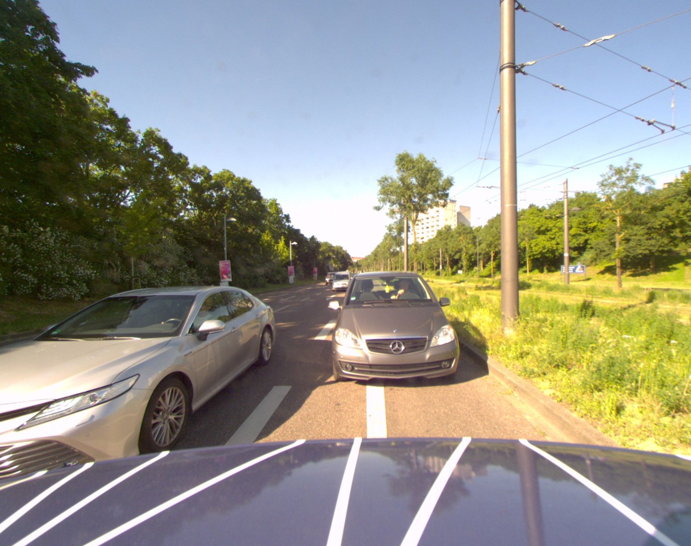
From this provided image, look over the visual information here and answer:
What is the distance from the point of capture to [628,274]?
3513 centimetres

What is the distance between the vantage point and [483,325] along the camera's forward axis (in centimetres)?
688

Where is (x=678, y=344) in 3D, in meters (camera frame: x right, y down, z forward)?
(5.41, 1.15, 4.98)

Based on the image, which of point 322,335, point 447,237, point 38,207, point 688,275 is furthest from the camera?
point 447,237

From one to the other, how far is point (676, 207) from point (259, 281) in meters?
42.4

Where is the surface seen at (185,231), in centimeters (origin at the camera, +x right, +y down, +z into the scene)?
(-1384, -361, 2867)

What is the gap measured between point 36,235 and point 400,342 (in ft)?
67.7

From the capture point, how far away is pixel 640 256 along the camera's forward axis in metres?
31.1

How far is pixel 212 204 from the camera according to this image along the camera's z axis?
28021 mm

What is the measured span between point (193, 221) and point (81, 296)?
745 inches

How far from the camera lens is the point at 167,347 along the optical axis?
3486 millimetres

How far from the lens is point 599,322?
8.57 meters

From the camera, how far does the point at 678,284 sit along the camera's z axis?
28569mm

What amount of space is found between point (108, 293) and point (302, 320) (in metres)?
12.2

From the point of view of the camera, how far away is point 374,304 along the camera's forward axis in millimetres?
6171

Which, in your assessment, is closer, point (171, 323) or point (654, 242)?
point (171, 323)

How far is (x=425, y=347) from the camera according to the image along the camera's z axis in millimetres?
4093

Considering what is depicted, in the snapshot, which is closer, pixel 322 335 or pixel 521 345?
pixel 521 345

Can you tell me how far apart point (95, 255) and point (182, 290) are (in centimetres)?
548

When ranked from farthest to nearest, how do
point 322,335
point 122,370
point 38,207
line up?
1. point 38,207
2. point 322,335
3. point 122,370

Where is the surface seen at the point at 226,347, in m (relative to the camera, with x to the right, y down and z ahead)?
(-1.53, 0.97, 4.20)

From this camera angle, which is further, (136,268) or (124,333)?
(136,268)

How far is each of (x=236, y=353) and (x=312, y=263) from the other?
72.1 m
